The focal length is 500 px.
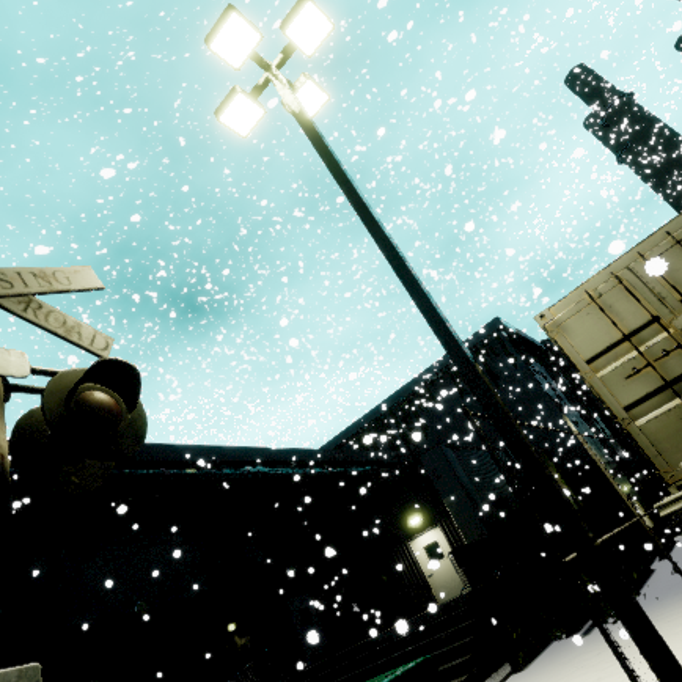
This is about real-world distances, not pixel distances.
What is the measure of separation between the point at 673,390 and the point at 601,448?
121 feet

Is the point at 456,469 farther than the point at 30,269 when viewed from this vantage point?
Yes

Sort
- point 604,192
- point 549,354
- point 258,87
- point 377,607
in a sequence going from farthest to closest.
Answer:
point 549,354
point 377,607
point 604,192
point 258,87

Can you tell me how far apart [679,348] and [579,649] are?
670cm

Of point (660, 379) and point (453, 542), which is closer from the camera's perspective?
point (660, 379)

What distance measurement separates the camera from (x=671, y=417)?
241 inches

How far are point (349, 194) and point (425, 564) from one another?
17.2m

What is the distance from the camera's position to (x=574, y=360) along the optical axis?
22.4 feet

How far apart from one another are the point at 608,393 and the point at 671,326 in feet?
3.45

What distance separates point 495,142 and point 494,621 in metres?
10.4

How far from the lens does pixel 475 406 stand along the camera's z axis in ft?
121

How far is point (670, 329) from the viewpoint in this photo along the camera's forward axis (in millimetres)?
6321

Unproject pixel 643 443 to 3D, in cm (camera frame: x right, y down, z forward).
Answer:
(357, 123, 623)

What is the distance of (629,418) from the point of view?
250 inches

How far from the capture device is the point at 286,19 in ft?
26.6

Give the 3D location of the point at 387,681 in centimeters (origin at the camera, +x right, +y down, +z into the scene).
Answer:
(49, 377, 559)

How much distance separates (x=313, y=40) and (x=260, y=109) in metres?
1.44

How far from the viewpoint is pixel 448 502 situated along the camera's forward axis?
64.4ft

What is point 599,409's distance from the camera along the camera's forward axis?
4237cm

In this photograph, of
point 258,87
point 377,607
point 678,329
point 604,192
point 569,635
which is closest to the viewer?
point 678,329

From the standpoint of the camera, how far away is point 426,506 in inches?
799

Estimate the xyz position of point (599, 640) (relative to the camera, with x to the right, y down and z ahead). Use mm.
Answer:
(4782, 5590, 9698)

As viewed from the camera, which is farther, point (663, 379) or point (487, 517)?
point (487, 517)
